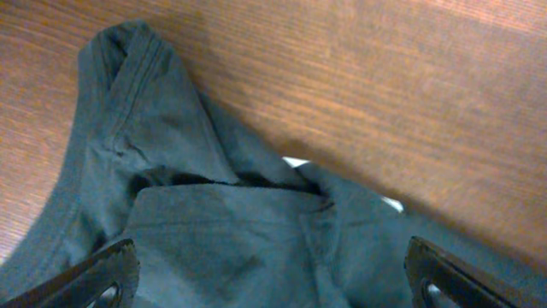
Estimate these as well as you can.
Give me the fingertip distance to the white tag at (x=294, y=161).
About 86 mm.

